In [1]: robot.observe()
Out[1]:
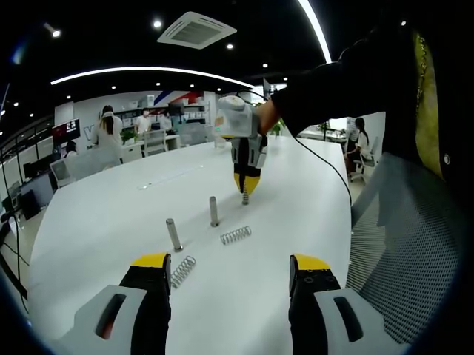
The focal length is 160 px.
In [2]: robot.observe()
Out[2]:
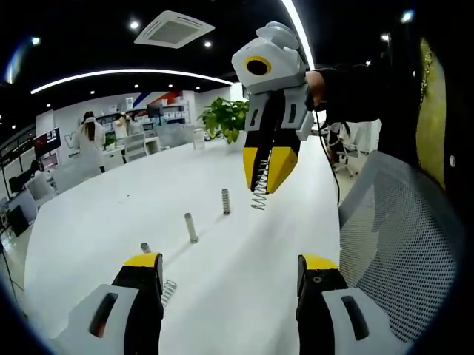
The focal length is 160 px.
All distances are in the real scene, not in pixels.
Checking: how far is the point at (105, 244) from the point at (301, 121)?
Estimated: 1.3 feet.

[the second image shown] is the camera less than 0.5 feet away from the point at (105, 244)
no

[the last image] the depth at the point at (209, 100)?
The camera is 20.2 feet from the point at (209, 100).

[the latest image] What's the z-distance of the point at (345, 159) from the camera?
About 8.6 feet from the camera.

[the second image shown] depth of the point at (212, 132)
Around 3.1 feet.

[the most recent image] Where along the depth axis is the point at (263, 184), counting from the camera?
I'd say 0.5 feet.

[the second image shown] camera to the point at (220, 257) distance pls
0.7 feet, roughly.

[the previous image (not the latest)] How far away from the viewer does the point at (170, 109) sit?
Roughly 12.3 feet from the viewpoint.

